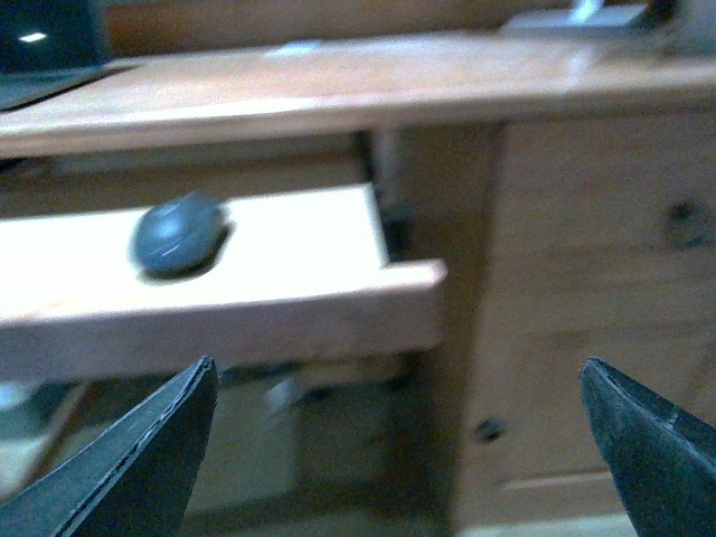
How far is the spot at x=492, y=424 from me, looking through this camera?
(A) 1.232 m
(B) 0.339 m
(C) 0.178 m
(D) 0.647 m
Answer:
D
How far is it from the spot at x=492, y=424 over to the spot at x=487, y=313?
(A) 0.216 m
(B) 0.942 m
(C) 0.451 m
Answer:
A
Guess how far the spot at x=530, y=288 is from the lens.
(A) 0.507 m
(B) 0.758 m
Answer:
A
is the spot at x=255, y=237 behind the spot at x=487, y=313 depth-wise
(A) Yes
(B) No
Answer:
B
